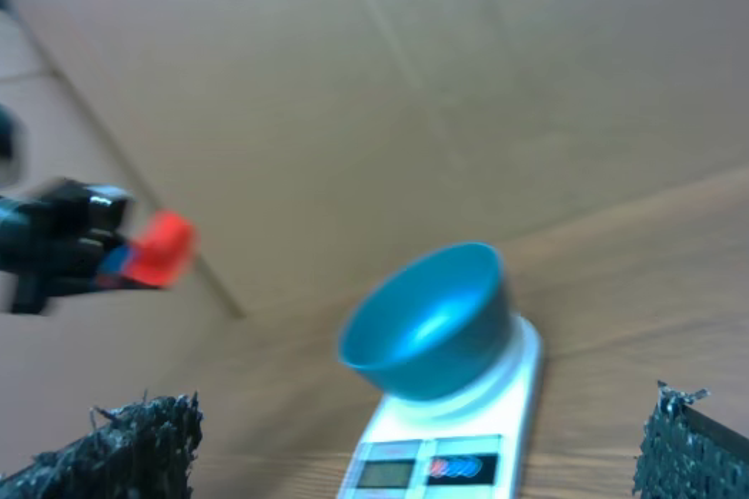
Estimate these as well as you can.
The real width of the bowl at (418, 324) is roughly 5.4 in.
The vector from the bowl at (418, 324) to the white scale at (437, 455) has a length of 6.0 in.
